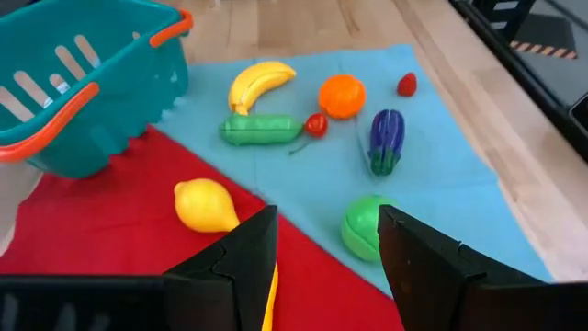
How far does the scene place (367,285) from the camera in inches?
8.79

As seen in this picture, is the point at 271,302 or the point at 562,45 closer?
the point at 271,302

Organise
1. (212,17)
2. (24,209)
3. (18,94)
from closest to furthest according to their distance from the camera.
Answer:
(24,209) → (18,94) → (212,17)

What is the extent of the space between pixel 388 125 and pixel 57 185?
0.332m

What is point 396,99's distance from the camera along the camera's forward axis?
355mm

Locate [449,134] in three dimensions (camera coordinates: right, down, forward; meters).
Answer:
(0.165, -0.037, 0.318)

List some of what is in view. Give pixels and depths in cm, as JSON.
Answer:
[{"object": "lemon", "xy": [206, 204], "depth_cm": 24.0}, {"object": "green pepper", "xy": [362, 226], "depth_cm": 22.1}]

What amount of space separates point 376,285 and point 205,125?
0.243m

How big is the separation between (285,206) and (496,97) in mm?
293

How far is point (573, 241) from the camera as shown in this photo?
24.5cm

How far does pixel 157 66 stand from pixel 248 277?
0.301 m

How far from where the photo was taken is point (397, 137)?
28.7 cm

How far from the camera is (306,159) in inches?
11.96

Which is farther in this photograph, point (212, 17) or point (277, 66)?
point (212, 17)

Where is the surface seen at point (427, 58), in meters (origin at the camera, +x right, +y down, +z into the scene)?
(0.180, -0.152, 0.407)

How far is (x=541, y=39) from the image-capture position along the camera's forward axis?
178.6 cm

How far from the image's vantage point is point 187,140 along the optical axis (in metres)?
0.325

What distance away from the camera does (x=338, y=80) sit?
327mm
